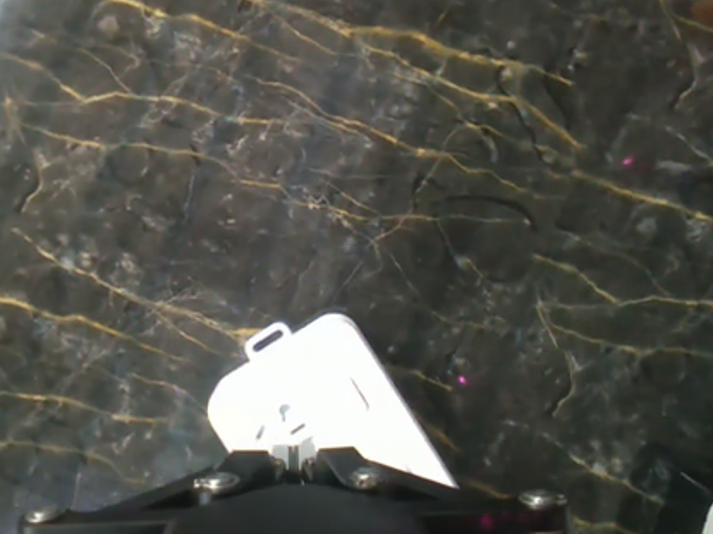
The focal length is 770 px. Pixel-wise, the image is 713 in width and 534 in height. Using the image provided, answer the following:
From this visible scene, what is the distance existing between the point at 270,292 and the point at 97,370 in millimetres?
85

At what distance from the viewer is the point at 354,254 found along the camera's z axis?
0.344 metres

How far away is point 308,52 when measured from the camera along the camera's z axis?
33.9 centimetres

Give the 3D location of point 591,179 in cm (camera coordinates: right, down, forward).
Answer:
(10.2, -3.8, 34.5)

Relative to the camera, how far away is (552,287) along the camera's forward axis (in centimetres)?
34.7

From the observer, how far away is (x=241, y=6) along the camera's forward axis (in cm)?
33.7

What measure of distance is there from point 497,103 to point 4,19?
22.1 centimetres

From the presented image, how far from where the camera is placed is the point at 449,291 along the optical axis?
1.134ft

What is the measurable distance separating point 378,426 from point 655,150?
169mm

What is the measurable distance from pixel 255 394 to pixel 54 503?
112mm

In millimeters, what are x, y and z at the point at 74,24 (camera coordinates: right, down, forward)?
(-125, -107, 335)

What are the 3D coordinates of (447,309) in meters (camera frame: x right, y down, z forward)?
(0.040, 0.019, 0.346)

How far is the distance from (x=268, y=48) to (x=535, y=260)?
0.149 m

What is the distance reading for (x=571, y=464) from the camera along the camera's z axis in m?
0.350

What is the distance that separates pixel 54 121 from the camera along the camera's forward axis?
0.337 meters

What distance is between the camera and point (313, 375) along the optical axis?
319mm

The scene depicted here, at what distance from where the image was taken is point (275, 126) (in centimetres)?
34.0

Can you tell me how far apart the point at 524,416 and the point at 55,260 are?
0.219m
